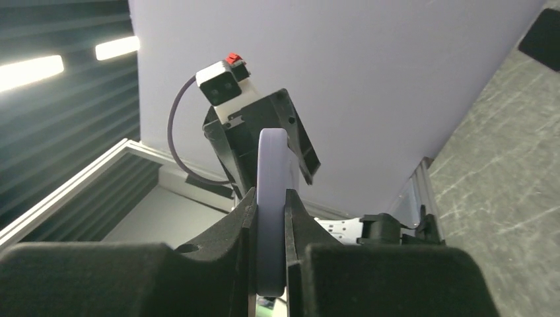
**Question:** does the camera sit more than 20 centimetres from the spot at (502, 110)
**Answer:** yes

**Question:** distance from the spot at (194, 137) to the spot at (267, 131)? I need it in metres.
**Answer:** Just about 0.848 metres.

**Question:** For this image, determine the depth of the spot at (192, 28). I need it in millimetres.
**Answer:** That's 730 millimetres.

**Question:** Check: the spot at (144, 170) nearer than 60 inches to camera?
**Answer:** no

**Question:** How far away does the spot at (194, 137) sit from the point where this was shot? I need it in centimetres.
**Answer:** It's roughly 92.5 centimetres from the lens.

